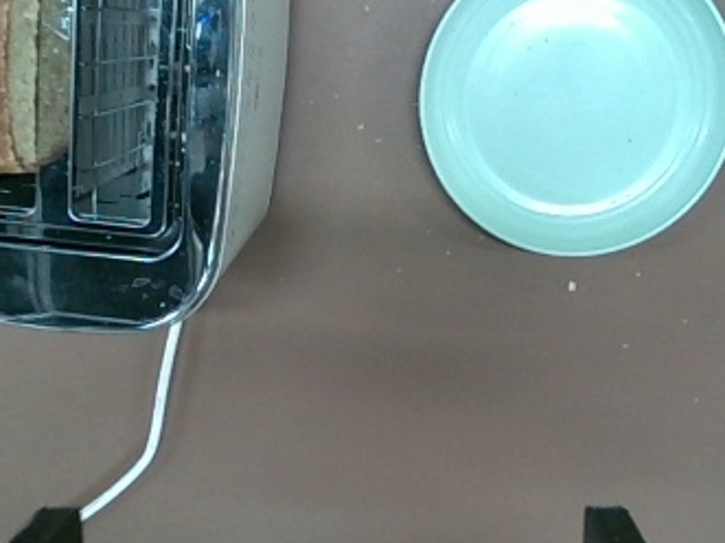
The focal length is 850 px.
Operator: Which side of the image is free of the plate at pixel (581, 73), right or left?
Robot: Left.
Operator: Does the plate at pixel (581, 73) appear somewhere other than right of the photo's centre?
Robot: No.
